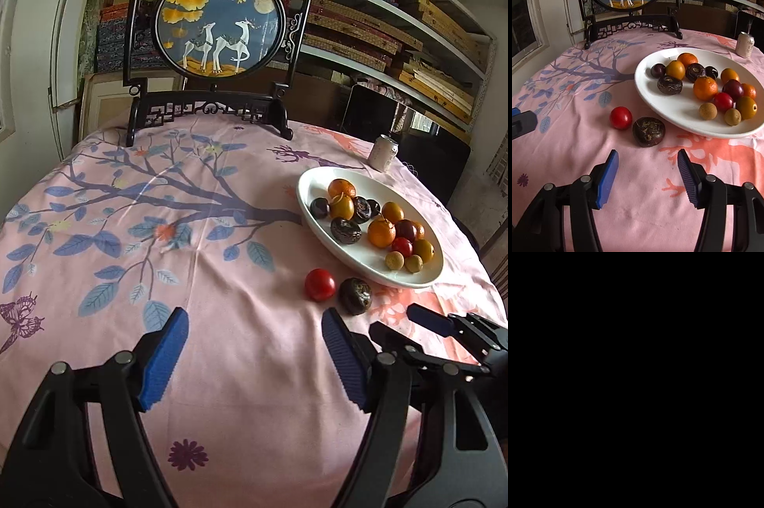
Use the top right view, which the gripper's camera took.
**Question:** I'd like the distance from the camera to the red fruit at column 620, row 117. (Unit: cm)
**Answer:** 17.7

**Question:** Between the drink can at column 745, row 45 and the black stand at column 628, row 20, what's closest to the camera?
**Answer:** drink can

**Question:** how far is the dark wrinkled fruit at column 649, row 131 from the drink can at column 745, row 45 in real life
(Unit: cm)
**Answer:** 46.2

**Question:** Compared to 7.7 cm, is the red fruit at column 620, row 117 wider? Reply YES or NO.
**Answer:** NO

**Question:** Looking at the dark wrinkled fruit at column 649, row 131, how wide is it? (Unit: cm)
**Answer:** 4.0

